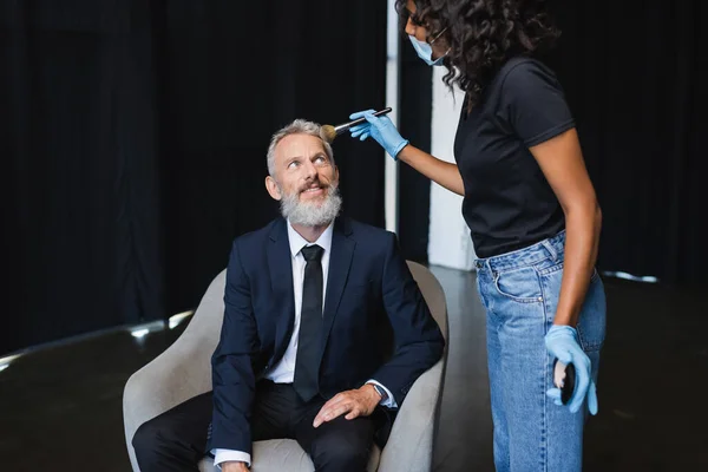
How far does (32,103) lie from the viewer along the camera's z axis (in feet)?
11.4

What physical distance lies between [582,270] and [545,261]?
9 centimetres

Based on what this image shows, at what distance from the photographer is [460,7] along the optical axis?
1251 millimetres

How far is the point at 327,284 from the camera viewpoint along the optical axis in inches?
75.5

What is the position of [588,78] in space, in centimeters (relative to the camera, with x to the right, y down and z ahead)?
(169, -114, 538)

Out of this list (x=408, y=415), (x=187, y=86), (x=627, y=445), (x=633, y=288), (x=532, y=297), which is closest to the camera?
(x=532, y=297)

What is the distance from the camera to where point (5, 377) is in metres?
3.42

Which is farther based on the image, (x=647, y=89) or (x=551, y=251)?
(x=647, y=89)

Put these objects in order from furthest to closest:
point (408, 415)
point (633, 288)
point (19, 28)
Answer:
point (633, 288)
point (19, 28)
point (408, 415)

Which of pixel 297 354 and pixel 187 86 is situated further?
pixel 187 86

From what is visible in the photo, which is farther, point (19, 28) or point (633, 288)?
point (633, 288)

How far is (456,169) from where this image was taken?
71.8 inches

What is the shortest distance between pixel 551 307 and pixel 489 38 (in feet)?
1.56

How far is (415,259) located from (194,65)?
2.59 meters

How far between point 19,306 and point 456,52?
2.99 metres

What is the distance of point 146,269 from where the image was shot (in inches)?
160

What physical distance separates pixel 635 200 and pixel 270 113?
107 inches

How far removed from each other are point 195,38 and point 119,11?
0.54 m

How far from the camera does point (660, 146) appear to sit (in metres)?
5.26

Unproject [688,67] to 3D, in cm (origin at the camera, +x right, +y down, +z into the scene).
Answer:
(224, -113, 499)

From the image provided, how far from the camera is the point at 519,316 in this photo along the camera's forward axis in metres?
1.34

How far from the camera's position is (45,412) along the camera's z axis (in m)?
3.03

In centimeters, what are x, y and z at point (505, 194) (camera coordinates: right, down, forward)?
(27, -7, 133)
